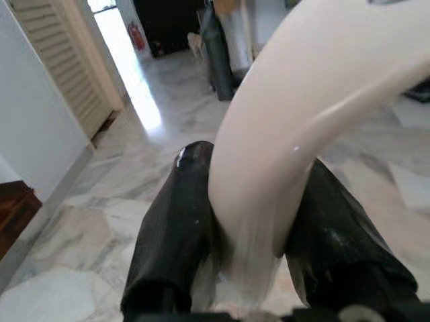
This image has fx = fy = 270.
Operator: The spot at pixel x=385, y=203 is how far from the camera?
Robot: The camera is 37.5 in from the spot at pixel x=385, y=203.
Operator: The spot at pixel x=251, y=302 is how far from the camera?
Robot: The camera is 3.5 in from the spot at pixel x=251, y=302.
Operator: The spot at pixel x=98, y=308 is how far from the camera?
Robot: The camera is 35.5 in from the spot at pixel x=98, y=308.
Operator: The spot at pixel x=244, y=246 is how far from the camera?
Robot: The camera is 2.6 in from the spot at pixel x=244, y=246.
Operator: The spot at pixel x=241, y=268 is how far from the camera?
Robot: The camera is 2.9 in from the spot at pixel x=241, y=268.
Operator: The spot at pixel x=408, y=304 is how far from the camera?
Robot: The camera is 2.7 in from the spot at pixel x=408, y=304.
